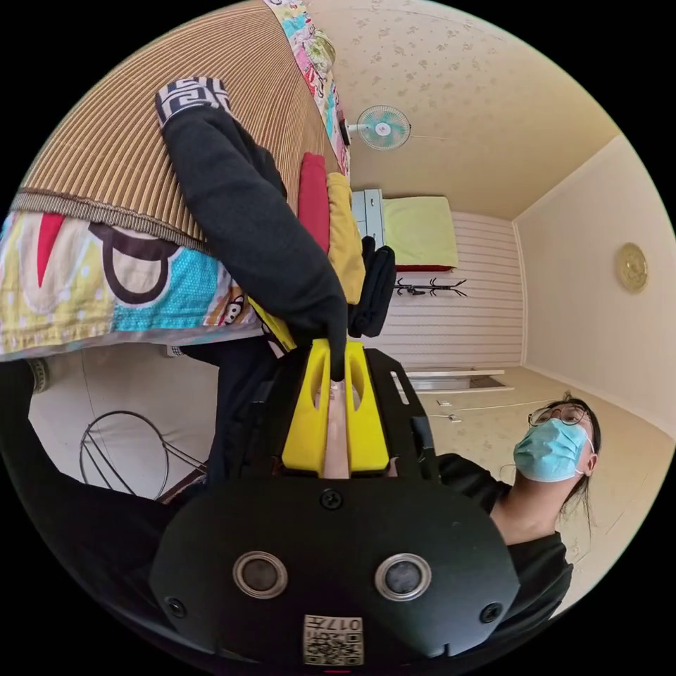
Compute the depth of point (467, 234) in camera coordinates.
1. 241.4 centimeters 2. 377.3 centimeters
1
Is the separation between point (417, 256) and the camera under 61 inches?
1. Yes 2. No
2
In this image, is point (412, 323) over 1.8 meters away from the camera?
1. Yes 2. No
1
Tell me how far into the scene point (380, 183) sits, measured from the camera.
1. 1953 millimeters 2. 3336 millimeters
1
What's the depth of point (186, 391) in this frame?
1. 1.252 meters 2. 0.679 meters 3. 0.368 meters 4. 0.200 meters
2
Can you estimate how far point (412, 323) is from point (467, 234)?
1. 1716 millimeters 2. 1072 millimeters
1
